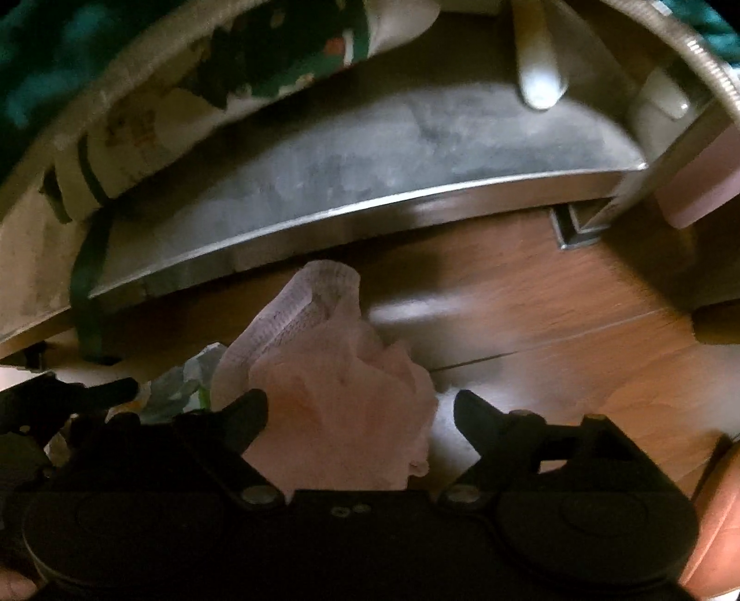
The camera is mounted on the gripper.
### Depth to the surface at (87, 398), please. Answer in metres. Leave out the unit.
0.160

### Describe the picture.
A black two-fingered gripper is over a wooden floor with a crumpled pale pink cloth on it, in front of a low grey metal shelf holding a few items.

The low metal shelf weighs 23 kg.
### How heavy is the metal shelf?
The metal shelf weighs 23 kg.

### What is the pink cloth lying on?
The wooden floor

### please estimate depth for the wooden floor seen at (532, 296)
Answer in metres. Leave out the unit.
0.200

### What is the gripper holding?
Nothing clearly gripped; its jaws are open

